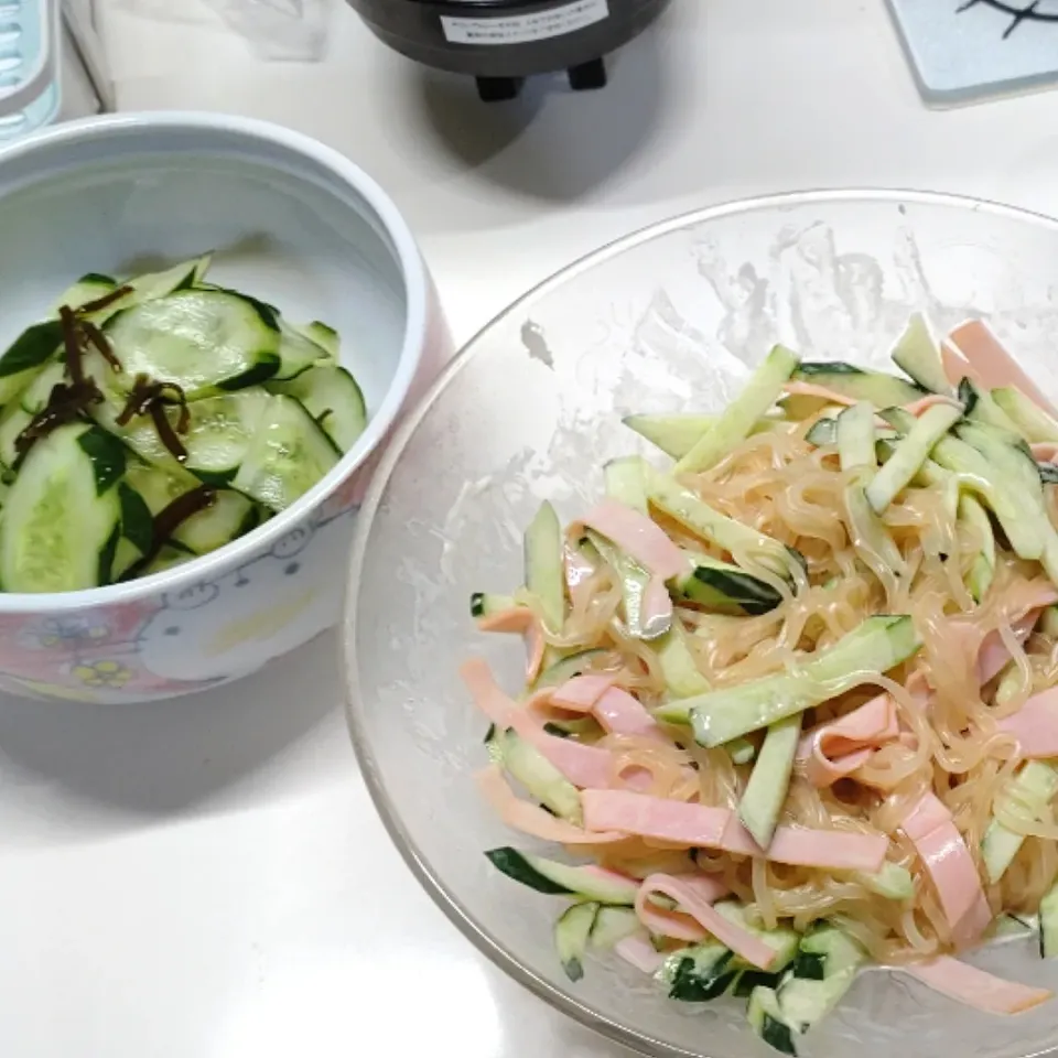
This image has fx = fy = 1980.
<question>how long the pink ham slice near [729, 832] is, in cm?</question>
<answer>It's about 6.8cm long.</answer>
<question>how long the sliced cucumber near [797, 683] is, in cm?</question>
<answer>It's about 5.9cm long.</answer>
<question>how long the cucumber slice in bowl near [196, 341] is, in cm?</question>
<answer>It's about 4.8cm long.</answer>
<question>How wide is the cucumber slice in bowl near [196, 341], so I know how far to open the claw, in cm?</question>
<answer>Just about 3.0cm.</answer>
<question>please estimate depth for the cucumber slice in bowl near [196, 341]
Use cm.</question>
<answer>Roughly 55.7cm.</answer>
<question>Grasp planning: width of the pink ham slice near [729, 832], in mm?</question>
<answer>I'd say 8mm.</answer>
